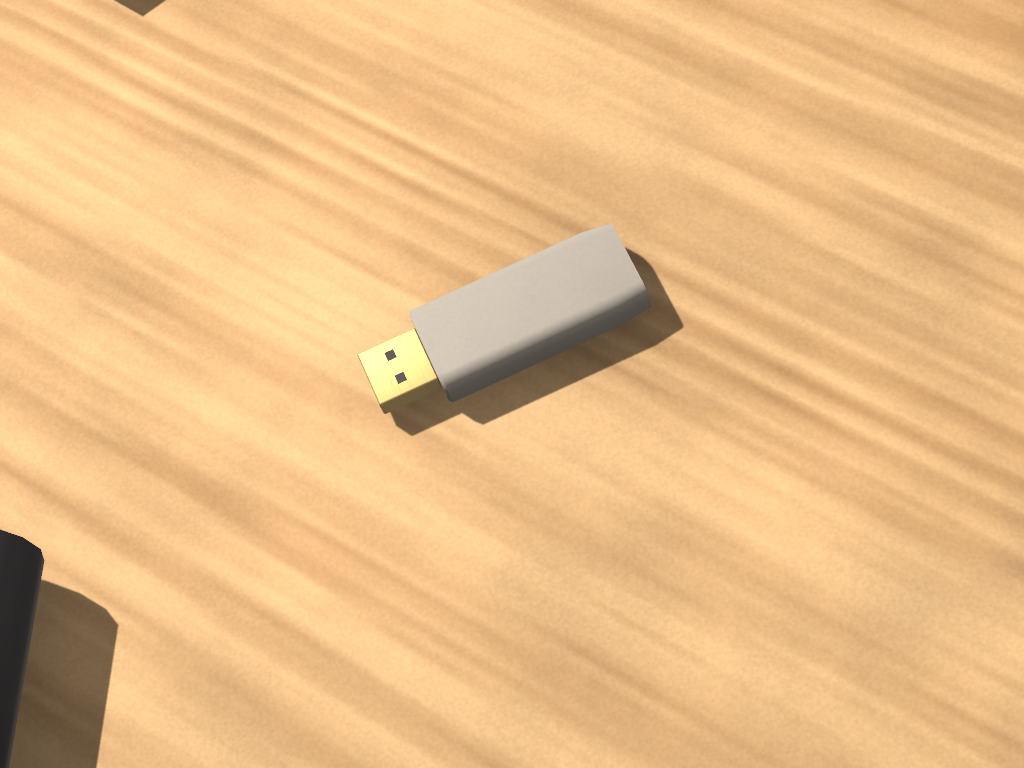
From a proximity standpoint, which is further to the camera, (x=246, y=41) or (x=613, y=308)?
(x=246, y=41)

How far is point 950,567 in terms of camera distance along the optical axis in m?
0.38

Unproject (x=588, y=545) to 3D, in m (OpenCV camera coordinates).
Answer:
(0.014, 0.029, 0.392)

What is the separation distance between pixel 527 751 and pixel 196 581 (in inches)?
2.79

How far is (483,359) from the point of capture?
401 mm

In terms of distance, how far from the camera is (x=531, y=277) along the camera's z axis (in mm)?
407

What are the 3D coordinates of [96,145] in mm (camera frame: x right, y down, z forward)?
(-85, -49, 447)

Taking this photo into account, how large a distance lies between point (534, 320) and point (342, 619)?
65 millimetres

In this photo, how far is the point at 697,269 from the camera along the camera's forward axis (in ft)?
1.35

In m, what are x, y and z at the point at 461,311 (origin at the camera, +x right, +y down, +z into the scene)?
(-0.009, -0.014, 0.406)

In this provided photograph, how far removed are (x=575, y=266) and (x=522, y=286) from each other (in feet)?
0.04

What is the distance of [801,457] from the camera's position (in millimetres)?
392

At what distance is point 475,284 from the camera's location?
408 millimetres

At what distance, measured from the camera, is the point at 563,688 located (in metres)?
0.38

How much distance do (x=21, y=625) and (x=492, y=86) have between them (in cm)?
14.1

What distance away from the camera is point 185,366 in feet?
1.38

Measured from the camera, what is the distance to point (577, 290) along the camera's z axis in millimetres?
404

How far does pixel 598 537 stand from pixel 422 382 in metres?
0.04

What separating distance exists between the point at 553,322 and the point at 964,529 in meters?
0.08
